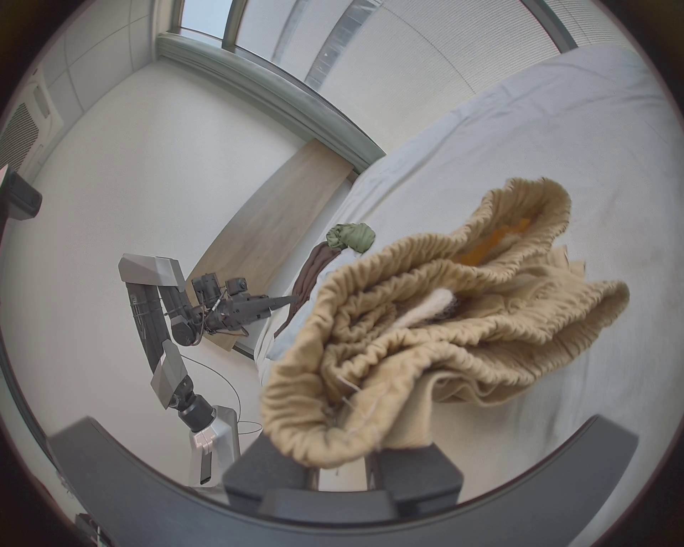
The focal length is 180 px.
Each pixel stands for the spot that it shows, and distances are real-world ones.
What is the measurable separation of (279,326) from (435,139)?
0.954 m

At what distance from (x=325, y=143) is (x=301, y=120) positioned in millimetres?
243

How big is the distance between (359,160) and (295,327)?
1.275 m

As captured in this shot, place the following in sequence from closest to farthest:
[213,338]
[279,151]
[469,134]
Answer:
[469,134] → [213,338] → [279,151]

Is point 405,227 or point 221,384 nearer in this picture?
point 405,227

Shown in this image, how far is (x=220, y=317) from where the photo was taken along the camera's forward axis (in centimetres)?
29.4

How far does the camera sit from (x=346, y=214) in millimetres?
926

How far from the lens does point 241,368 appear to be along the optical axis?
931 millimetres

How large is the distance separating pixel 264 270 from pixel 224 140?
968 mm

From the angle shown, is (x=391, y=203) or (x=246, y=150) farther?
(x=246, y=150)

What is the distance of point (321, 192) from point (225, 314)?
109.1cm

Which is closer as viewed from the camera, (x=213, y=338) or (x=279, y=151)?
(x=213, y=338)

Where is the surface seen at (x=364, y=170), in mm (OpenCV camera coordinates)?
(185, -801, 1306)

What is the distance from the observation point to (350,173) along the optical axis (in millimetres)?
1338

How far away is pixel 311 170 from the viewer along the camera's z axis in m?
1.173

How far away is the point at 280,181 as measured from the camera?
1.072 m

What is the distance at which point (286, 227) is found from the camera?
3.449ft

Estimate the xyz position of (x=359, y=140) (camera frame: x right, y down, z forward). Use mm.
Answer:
(130, -927, 1110)

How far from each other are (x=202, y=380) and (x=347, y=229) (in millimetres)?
1136

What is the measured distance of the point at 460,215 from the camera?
278mm

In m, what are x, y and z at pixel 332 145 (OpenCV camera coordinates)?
(-0.065, -0.952, 1.201)

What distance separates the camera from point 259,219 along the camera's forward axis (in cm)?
99.0

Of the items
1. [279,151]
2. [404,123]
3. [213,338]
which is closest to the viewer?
[213,338]
